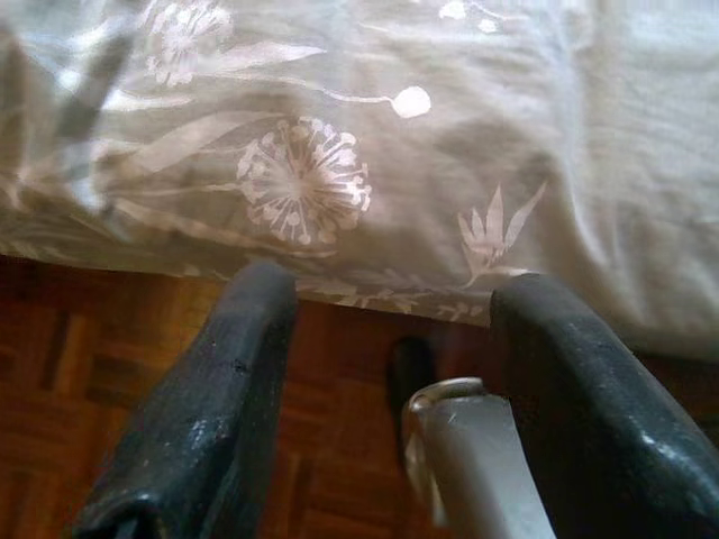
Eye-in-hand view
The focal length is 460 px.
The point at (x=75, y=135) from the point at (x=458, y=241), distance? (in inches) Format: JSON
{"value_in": 10.2}

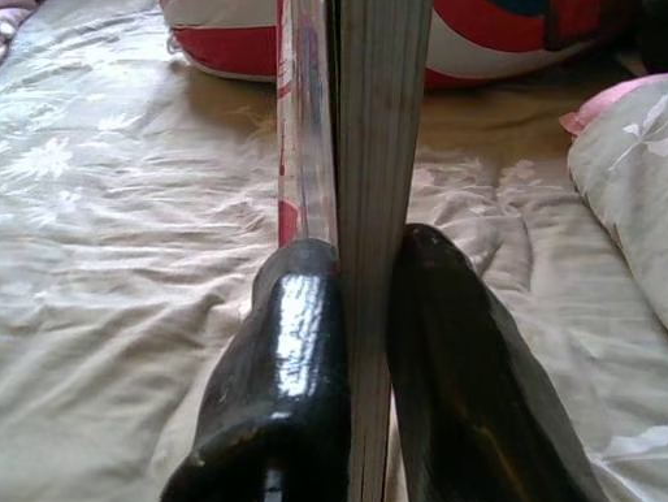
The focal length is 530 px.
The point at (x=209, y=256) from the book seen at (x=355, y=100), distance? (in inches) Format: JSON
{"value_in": 17.5}

